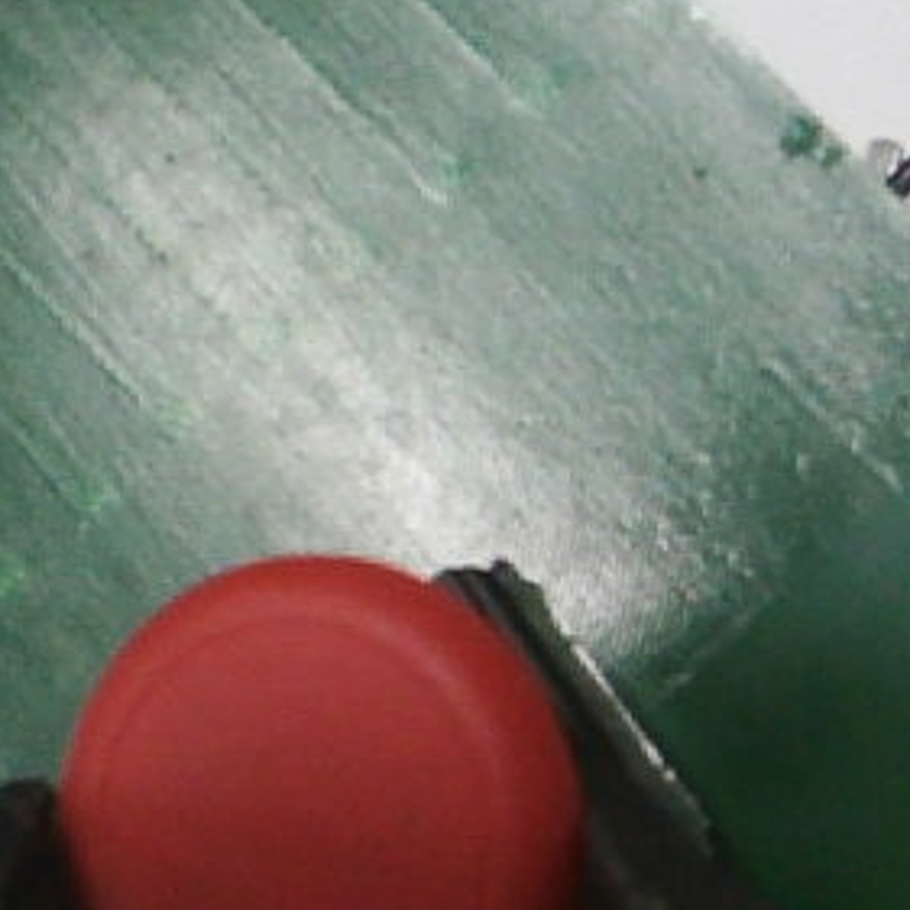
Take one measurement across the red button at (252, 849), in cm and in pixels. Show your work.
Physical size ≈ 3.4 cm
Edges: (78, 884), (573, 785)
Apparent size = √((573 − 78)² + (884 − 785)²) = 505 px
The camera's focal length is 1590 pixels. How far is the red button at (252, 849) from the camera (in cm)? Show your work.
Distance = focal length × physical size ÷ apparent size = 1590 × 3.4 ÷ 505 = 10.7 cm
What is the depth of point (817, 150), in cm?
18.7
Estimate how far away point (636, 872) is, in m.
0.096
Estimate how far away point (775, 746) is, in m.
0.178
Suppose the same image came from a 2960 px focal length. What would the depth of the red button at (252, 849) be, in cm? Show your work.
Distance = focal length × physical size ÷ apparent size = 2960 × 3.4 ÷ 505 = 19.9 cm
